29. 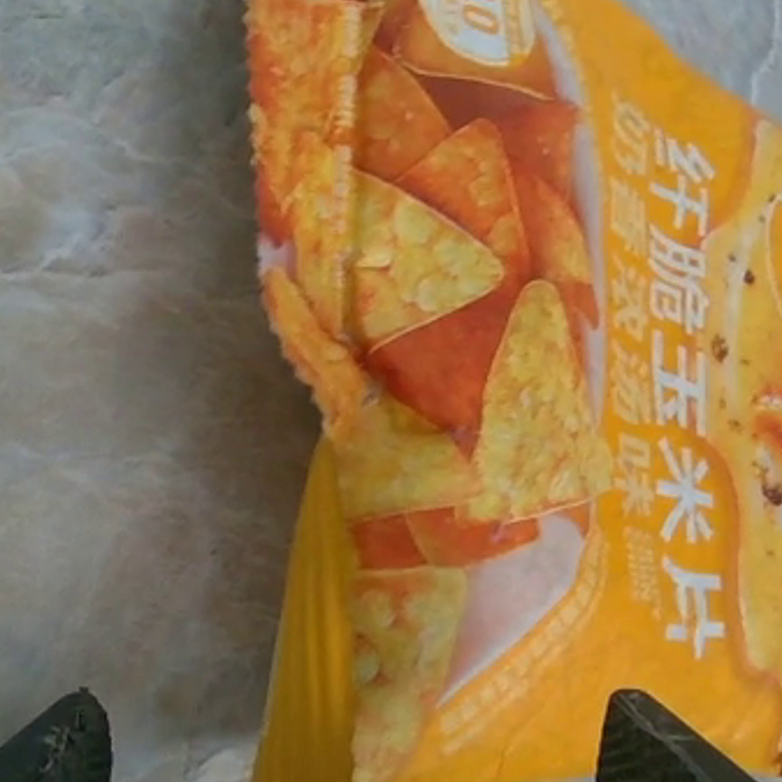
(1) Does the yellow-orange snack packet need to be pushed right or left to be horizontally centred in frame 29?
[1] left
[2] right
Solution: 1
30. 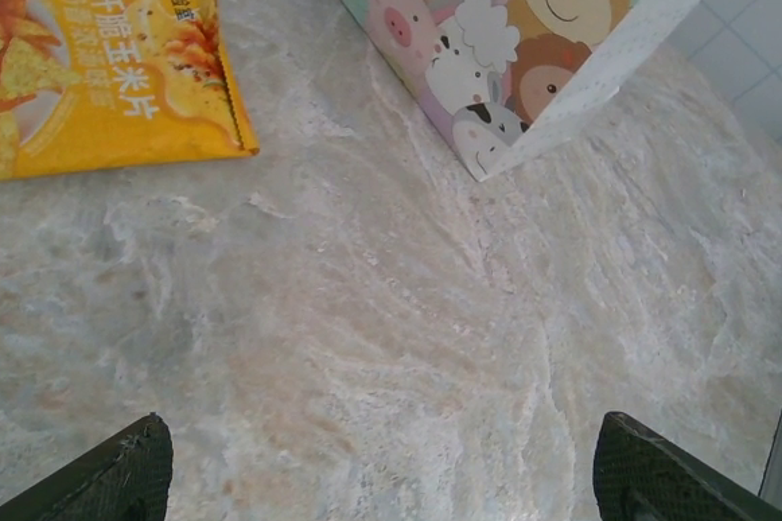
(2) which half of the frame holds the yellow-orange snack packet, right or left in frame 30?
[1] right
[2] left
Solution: 2
